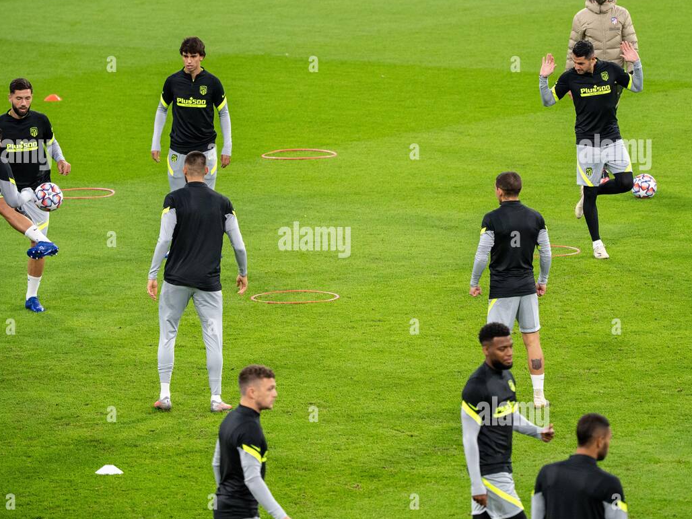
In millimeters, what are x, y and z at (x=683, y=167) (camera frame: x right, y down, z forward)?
(6366, -1726, 24493)

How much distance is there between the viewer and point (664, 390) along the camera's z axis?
568 inches

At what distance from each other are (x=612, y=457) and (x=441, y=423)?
189cm

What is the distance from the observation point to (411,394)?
14494 mm

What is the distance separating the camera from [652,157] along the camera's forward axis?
82.8 ft

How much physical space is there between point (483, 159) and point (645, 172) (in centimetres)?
309

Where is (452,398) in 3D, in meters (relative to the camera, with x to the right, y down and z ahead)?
(1.18, 1.56, 14.40)

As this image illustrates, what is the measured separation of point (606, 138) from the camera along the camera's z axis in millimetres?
19196

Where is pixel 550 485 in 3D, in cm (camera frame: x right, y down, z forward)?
(136, 150, 860)

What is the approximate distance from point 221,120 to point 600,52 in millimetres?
7345

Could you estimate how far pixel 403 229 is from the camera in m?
21.1

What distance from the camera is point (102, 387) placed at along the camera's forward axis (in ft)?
48.3

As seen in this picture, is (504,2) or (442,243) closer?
(442,243)

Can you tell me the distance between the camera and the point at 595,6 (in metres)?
22.4

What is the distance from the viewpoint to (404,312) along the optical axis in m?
17.2

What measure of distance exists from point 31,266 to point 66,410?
13.4 ft

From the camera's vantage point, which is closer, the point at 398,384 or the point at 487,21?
the point at 398,384

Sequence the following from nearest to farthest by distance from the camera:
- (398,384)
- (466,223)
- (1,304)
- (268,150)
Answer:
(398,384) → (1,304) → (466,223) → (268,150)

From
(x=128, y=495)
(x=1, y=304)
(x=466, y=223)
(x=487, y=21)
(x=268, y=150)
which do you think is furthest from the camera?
(x=487, y=21)

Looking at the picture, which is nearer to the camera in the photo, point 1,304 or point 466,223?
point 1,304

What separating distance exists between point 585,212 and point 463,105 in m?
10.9

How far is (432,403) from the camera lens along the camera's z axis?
14.2 metres

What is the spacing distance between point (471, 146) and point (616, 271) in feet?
26.8
